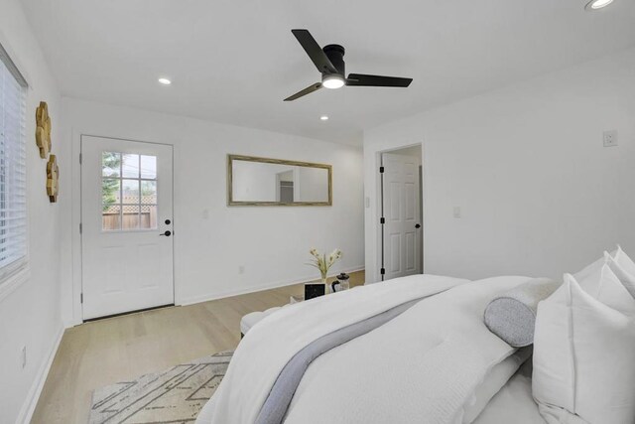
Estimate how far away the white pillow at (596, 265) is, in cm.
111.0
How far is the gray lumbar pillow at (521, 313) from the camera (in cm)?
96.5
